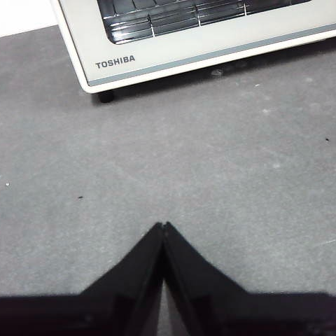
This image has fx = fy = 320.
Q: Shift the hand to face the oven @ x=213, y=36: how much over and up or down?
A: right 0.054 m, up 0.084 m
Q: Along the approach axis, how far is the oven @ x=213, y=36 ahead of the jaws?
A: roughly 0.269 m
